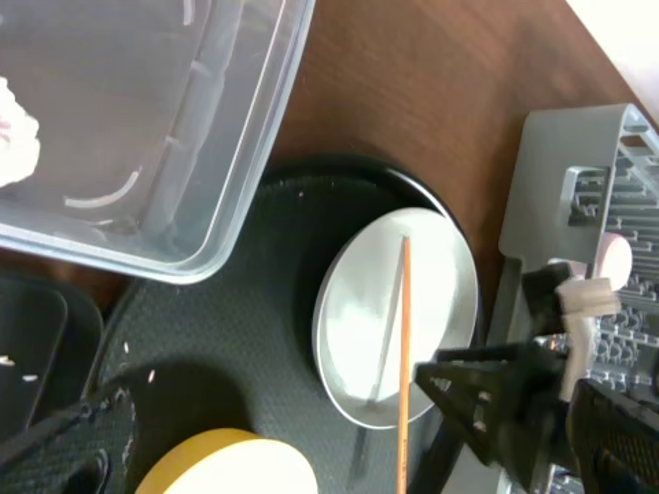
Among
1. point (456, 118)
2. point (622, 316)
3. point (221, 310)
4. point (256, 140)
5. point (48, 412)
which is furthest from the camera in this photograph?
point (622, 316)

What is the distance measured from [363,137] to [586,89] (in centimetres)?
40.4

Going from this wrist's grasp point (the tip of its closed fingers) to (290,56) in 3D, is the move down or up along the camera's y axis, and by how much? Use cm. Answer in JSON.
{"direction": "up", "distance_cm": 11.5}

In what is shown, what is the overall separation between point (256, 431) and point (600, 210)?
36.6 centimetres

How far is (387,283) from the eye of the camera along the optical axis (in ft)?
1.245

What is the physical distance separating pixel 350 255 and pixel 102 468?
0.272 meters

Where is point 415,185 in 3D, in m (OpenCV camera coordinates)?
(0.071, -0.051, 0.366)

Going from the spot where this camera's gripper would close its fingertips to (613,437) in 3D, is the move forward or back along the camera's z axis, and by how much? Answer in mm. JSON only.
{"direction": "back", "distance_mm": 18}

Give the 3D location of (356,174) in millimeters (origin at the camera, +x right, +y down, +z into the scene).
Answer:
(21, -56, 344)

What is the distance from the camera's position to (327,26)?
0.327 m

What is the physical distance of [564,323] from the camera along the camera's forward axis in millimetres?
257

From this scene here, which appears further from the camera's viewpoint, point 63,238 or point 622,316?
point 622,316

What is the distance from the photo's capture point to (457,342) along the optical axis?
0.426m

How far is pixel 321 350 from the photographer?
33.9cm

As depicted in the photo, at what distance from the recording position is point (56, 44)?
0.228 metres

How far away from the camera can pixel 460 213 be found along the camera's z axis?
44.0cm

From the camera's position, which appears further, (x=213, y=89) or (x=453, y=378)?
(x=453, y=378)

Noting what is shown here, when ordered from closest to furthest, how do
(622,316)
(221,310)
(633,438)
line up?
(633,438) < (221,310) < (622,316)

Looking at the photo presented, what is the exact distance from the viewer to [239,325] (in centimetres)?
30.4

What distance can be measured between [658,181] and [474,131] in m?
0.318

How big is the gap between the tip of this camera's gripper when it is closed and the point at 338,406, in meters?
0.259

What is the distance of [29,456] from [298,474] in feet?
0.812

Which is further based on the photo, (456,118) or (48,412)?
(456,118)

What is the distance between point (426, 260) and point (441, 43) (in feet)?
0.652

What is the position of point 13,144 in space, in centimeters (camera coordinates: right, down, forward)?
(-11.9, -3.9, 17.4)

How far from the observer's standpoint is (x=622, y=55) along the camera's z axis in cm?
59.4

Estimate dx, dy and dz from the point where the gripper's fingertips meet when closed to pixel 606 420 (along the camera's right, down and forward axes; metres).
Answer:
(0.047, -0.002, -0.016)
